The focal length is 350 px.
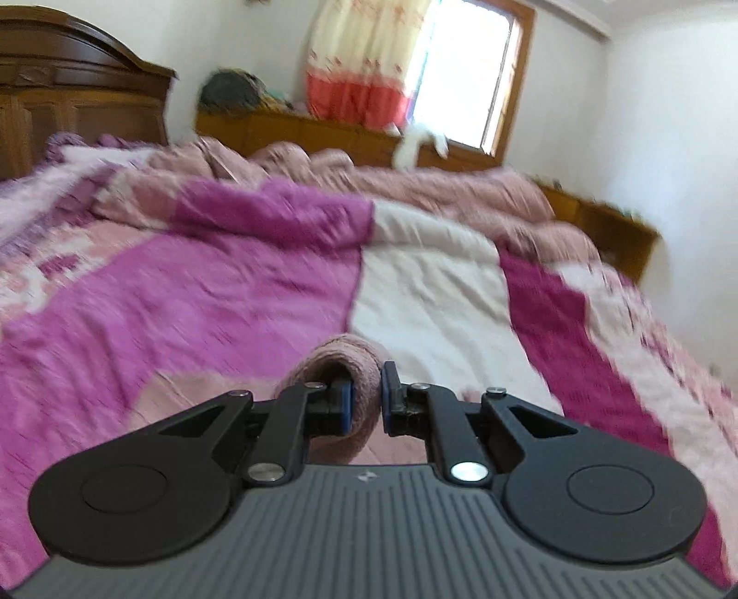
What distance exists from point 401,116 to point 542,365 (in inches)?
87.56

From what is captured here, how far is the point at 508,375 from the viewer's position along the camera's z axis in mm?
416

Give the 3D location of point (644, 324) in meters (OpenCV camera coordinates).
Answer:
(0.689, 0.088, 0.658)

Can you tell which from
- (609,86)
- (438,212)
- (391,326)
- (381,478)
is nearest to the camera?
(381,478)

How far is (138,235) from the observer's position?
0.54 m

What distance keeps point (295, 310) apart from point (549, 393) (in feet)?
1.18

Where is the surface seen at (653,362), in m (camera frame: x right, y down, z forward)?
(0.558, 0.143, 0.494)

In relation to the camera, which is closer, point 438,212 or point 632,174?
point 438,212

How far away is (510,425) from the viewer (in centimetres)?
7.4

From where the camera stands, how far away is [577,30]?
1.92 metres

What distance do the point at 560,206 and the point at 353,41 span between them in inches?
73.20

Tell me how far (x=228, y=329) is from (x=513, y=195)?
96.7cm

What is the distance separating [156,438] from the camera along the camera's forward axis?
62 millimetres

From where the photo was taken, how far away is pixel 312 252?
63.3cm

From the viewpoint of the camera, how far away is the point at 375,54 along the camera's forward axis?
2005 millimetres

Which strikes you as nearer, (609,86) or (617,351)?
(617,351)

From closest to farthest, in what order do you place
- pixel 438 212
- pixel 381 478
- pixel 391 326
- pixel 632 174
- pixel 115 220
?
pixel 381 478 < pixel 391 326 < pixel 115 220 < pixel 438 212 < pixel 632 174

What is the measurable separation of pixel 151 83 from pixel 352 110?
4.558 feet

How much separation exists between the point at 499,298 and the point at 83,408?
0.61 meters

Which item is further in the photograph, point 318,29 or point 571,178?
point 571,178

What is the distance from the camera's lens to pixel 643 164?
169.0cm

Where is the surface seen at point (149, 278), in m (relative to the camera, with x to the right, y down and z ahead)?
(-0.318, -0.015, 0.427)

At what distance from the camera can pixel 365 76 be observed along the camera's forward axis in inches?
81.81
